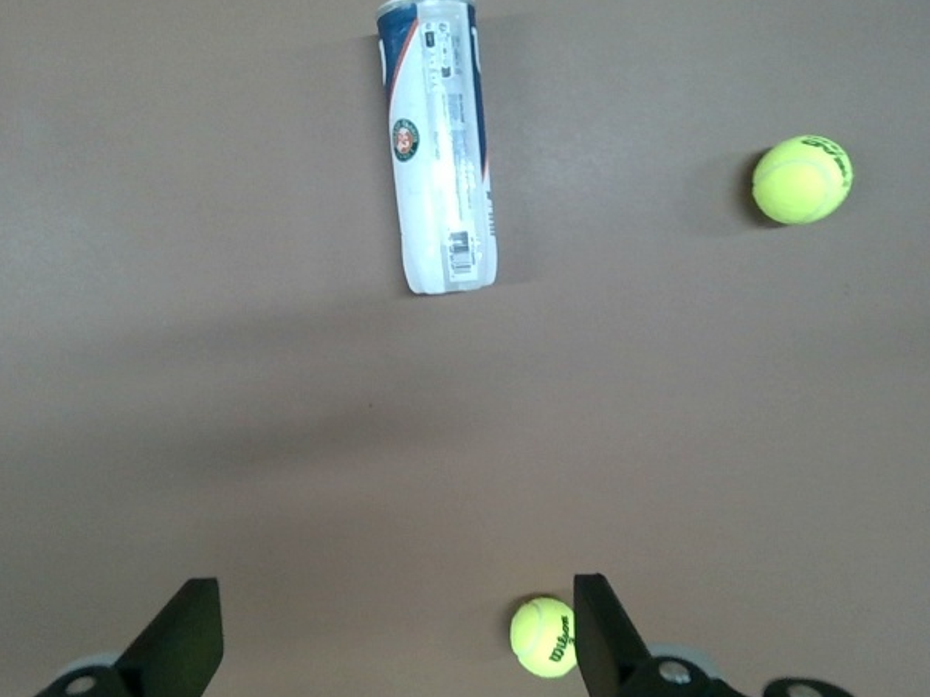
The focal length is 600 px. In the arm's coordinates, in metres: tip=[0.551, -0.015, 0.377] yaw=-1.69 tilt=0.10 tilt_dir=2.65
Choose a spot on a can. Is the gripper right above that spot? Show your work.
Can: at (428, 34)
Where the gripper would land: (436, 344)
Gap right in the image ≈ -0.001 m
Gap up in the image ≈ 0.232 m
Image right, in the arm's axes = (cos(yaw), sin(yaw)) = (cos(-1.69), sin(-1.69)) = (-0.119, -0.993)
Image up, in the arm's axes = (-sin(yaw), cos(yaw)) = (0.993, -0.119)
Move = gap right × image right + gap up × image up = -0.001 × (-0.119, -0.993) + 0.232 × (0.993, -0.119) = (0.230, -0.027) m
New position = tip + move = (0.551, -0.015) + (0.230, -0.027) = (0.781, -0.042) m
Distance to move = √(0.230² + (-0.027)²) = 0.232 m
Lined up (within 0.02 m)? 0.232 ≥ 0.02, so no
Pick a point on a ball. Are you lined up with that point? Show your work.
Ball: at (803, 177)
Where the gripper would land: (436, 344)
Gap right in the image ≈ 0.278 m
Gap up in the image ≈ 0.135 m
Image right, in the arm's axes = (cos(yaw), sin(yaw)) = (cos(-1.69), sin(-1.69)) = (-0.119, -0.993)
Image up, in the arm's axes = (-sin(yaw), cos(yaw)) = (0.993, -0.119)
Move = gap right × image right + gap up × image up = 0.278 × (-0.119, -0.993) + 0.135 × (0.993, -0.119) = (0.101, -0.292) m
New position = tip + move = (0.551, -0.015) + (0.101, -0.292) = (0.652, -0.307) m
Distance to move = √(0.101² + (-0.292)²) = 0.309 m
Lined up (within 0.02 m)? 0.309 ≥ 0.02, so no
